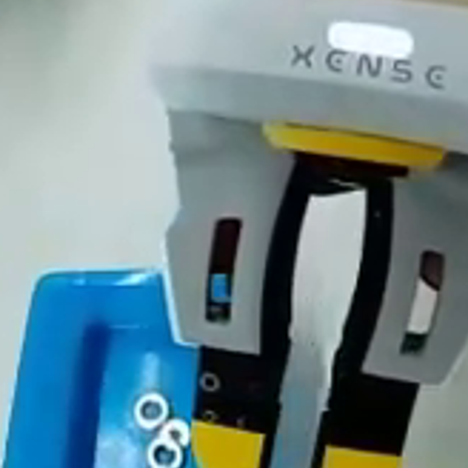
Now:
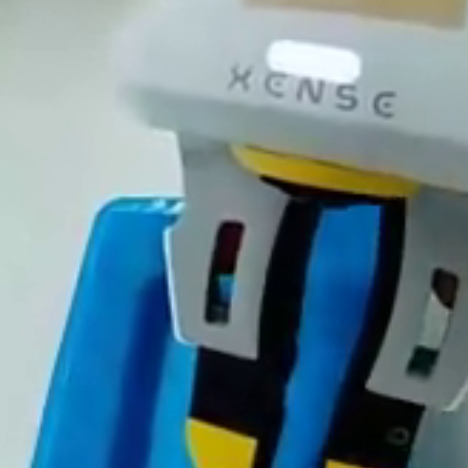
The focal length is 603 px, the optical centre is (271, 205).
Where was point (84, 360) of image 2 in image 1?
[32, 404]
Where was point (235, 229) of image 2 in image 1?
moved
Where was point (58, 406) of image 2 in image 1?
[15, 441]
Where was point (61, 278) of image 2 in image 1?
[17, 331]
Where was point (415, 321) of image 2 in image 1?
moved
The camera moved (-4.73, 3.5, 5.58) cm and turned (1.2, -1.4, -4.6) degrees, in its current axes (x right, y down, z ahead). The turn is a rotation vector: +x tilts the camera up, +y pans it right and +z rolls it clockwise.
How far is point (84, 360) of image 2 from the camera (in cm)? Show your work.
Match in image 1: (32, 404)
Lens distortion: too large to triangulate
Depth by eye ≈ 20.7 cm
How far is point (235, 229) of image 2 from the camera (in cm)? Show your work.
Match in image 1: it moved, so can't triangulate
Depth by eye ≈ 14.6 cm
